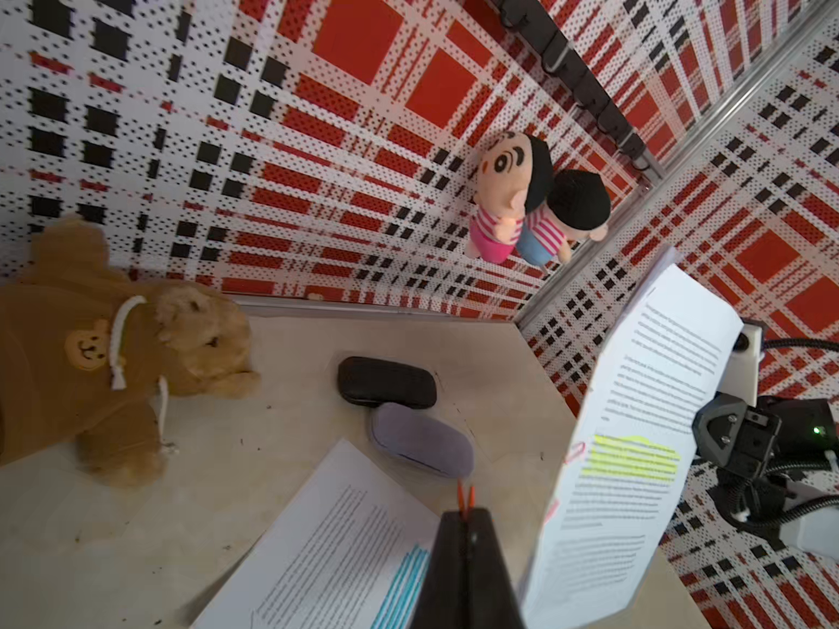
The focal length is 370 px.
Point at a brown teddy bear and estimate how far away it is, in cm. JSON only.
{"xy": [61, 349], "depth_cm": 26.9}
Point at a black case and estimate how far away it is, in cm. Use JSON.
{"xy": [372, 381], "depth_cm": 50.3}
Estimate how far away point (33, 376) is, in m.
0.25
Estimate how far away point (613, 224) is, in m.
0.86
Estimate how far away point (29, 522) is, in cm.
26.5
